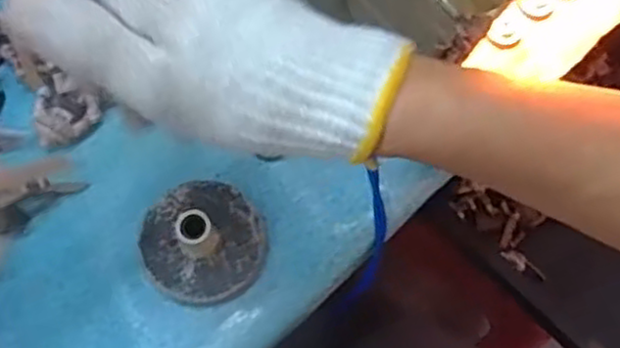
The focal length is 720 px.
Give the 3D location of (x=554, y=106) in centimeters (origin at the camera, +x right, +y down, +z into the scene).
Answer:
(10.0, -2.8, 29.6)

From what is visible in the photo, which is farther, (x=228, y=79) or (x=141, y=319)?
(x=141, y=319)

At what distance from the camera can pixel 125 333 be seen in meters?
0.451

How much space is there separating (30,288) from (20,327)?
0.98 inches

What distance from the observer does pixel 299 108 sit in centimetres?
27.6

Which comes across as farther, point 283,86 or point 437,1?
point 437,1

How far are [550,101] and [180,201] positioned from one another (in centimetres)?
25.2

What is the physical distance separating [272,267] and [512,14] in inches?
9.69

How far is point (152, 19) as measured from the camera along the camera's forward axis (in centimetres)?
27.1

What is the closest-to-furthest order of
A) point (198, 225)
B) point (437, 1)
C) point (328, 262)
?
point (437, 1) → point (198, 225) → point (328, 262)

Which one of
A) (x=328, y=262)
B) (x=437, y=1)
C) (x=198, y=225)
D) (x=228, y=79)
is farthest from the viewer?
(x=328, y=262)

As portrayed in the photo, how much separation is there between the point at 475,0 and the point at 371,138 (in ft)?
0.305

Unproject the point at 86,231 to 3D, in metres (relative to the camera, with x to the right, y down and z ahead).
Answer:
(-0.147, 0.038, 0.472)

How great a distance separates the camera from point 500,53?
0.508m

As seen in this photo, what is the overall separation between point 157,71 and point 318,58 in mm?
62

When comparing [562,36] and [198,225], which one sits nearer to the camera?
[198,225]

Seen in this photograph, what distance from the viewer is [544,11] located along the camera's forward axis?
0.521 m

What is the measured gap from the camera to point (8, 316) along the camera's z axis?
1.470ft

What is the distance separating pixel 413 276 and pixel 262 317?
0.347 m

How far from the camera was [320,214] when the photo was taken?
1.575ft

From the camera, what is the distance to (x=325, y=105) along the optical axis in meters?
0.277

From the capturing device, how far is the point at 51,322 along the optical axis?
0.451 metres

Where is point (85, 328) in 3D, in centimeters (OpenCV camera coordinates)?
(-14.1, 9.8, 45.1)
